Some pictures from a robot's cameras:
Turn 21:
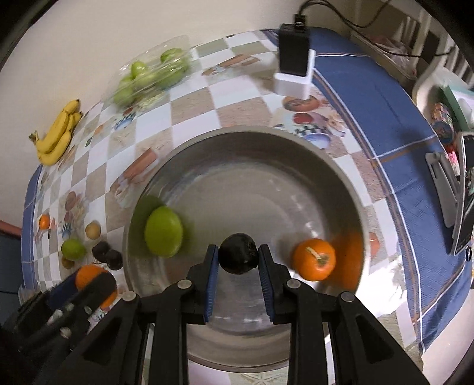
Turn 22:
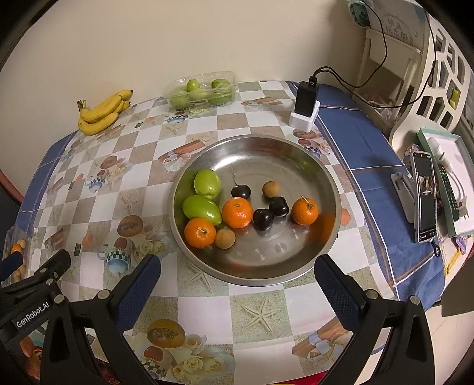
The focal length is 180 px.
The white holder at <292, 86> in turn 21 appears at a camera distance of 7.6 in.
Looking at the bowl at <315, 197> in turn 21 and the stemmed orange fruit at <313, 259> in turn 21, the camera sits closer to the stemmed orange fruit.
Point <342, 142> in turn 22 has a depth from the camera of 12.8 in.
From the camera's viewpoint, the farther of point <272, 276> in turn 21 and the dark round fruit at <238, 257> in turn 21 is the dark round fruit at <238, 257> in turn 21.
